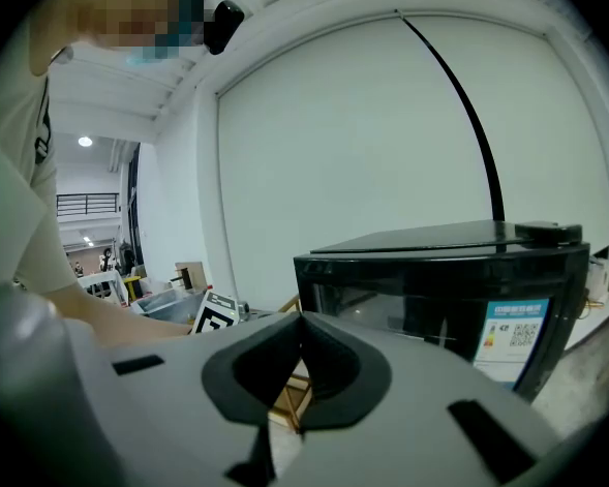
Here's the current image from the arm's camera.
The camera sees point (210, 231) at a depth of 42.5 inches.
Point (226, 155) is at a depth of 43.0 inches.
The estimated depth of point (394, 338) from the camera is 2.5 inches.
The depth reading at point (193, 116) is 38.2 inches.
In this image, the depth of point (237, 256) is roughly 46.5 inches.
